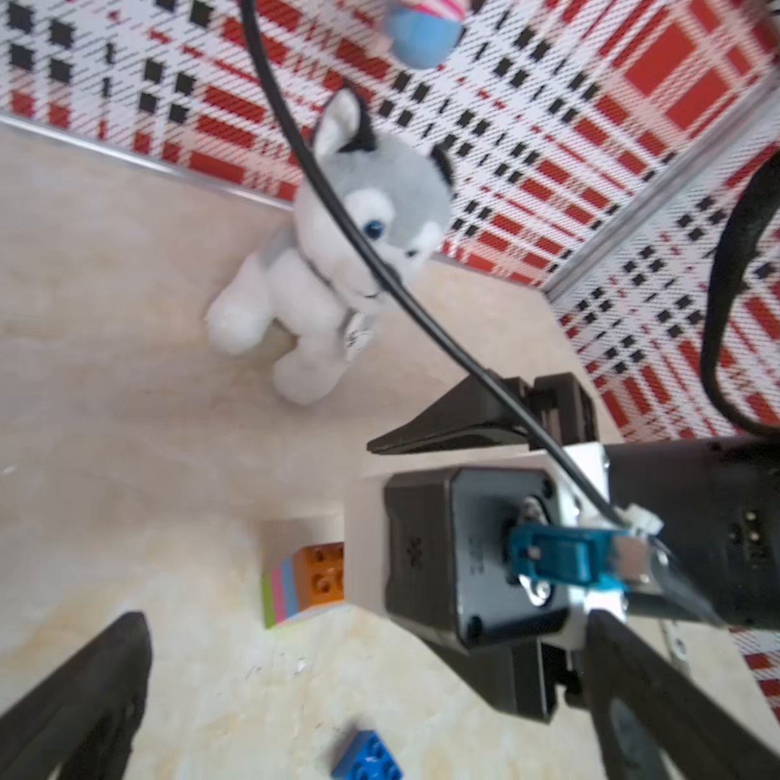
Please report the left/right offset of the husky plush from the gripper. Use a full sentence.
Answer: For the fingers to line up with the husky plush, the hand should shift 0.045 m left.
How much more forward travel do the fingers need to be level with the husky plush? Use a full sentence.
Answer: Ignoring sideways offset, the husky plush is ahead of the fingertips along the gripper's pointing direction by 0.281 m.
